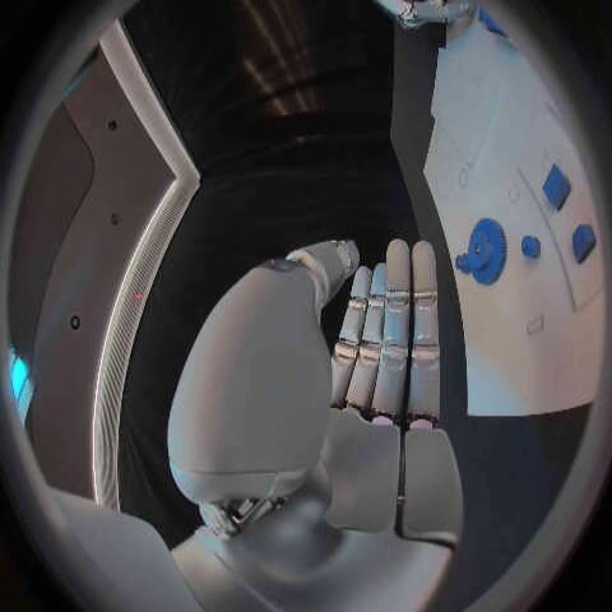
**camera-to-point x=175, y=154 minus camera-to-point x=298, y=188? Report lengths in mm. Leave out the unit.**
254

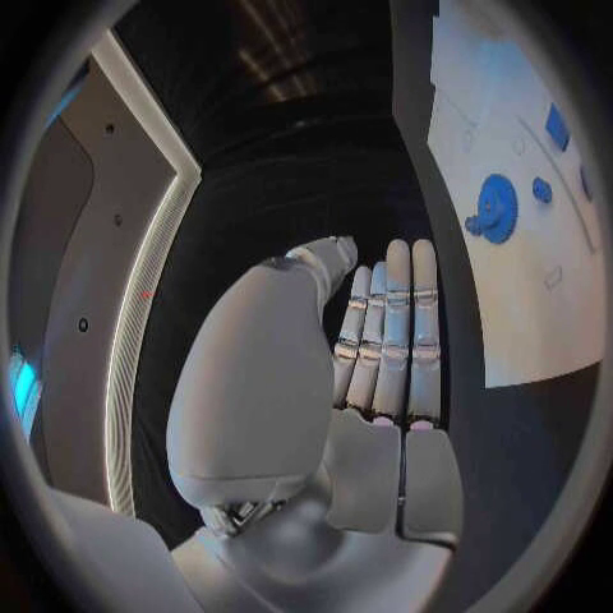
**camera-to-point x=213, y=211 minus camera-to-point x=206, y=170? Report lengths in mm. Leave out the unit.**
-257

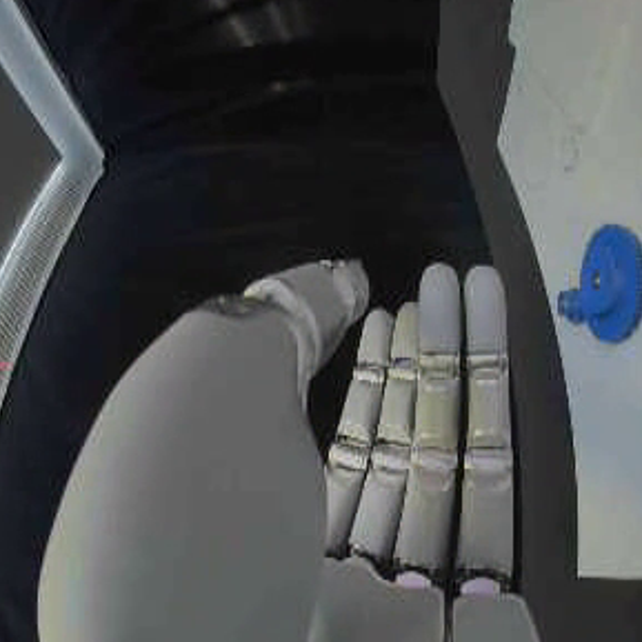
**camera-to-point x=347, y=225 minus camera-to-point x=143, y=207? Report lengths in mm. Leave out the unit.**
-261

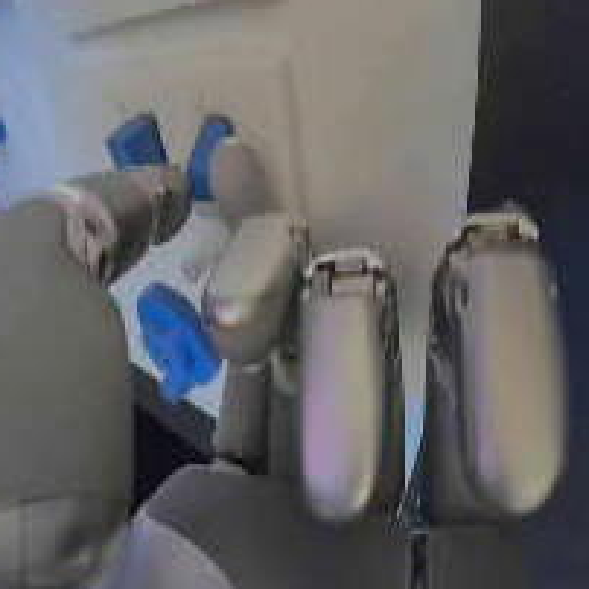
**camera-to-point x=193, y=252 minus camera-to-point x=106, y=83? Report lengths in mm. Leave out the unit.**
44

